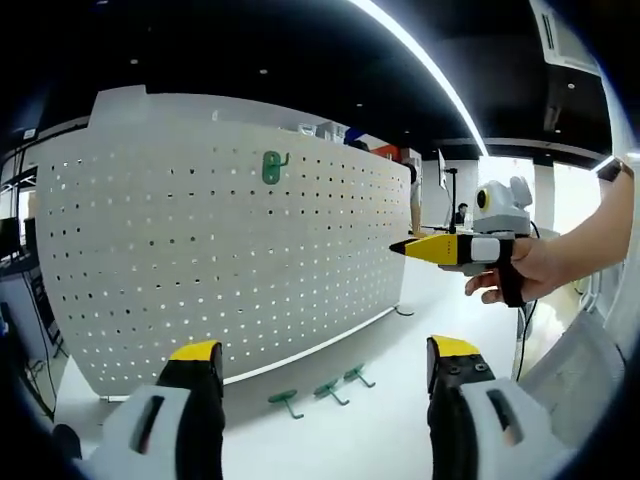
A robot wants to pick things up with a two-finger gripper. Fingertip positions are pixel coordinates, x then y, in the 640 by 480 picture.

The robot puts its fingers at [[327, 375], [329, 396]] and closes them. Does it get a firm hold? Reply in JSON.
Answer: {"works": true}

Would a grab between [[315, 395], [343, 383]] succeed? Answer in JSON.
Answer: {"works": false, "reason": "slips"}

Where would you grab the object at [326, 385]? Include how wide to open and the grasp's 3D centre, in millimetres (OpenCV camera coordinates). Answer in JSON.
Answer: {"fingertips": [[317, 378], [341, 400]], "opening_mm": 59, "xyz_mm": [9, 219, 266]}

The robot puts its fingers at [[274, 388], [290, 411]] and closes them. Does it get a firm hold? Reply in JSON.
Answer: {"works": true}

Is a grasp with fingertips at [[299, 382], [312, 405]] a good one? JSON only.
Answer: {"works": false, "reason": "misses"}

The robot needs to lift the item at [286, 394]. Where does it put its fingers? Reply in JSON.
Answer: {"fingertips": [[254, 406], [310, 389]]}

